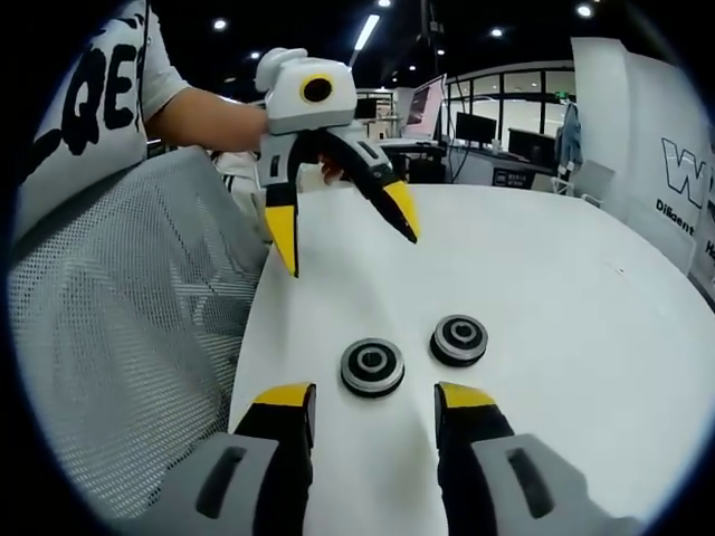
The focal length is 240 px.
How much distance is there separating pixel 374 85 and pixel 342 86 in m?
5.116

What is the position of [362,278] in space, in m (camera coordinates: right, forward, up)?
(-0.005, 0.256, -0.004)

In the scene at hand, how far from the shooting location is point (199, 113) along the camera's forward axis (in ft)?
0.663

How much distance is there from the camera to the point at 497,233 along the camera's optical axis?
1.154 ft

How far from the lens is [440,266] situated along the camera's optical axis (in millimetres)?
273

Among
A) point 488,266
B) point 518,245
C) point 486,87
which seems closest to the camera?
point 488,266

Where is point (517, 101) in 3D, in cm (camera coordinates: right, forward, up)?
(227.2, 228.8, 262.8)

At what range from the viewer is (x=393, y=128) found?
11.209ft

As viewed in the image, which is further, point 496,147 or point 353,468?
point 496,147

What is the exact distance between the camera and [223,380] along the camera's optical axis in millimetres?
160

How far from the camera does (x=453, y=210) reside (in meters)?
0.443

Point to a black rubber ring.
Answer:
[348,370]

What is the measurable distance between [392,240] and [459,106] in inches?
181.11

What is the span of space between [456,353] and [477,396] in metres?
0.072

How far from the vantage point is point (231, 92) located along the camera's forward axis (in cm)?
304.8

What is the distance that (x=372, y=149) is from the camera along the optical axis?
18.4 cm

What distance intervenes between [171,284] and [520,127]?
402.2cm

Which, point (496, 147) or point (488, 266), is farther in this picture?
point (496, 147)
